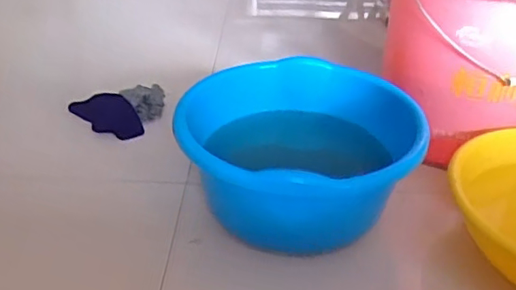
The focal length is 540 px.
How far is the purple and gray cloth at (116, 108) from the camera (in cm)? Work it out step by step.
Endpoints: (69, 111), (164, 91)
True size ≈ 19.0 cm
Size in pixels = √((164 - 69)² + (111 - 91)²) = 97 px
Distance from the camera = focal length · true size / size in pixels = 540 · 19.0 / 97 = 105.8 cm
